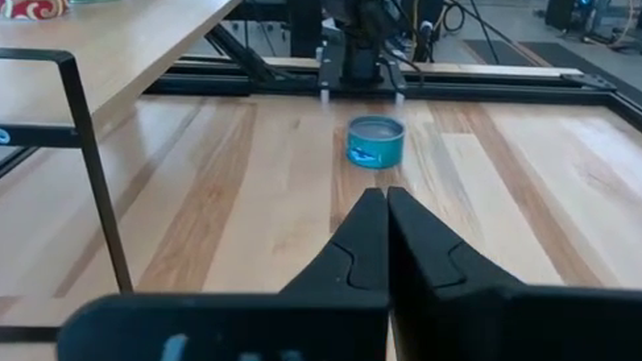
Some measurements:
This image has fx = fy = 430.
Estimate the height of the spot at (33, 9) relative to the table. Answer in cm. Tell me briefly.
Its height is 16.1 cm.

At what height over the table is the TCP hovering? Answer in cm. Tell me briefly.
The drop is 17.5 cm.

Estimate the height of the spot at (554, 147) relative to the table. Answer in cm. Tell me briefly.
Its height is 0.0 cm.

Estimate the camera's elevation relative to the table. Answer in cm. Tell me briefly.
It's 24.2 cm up.

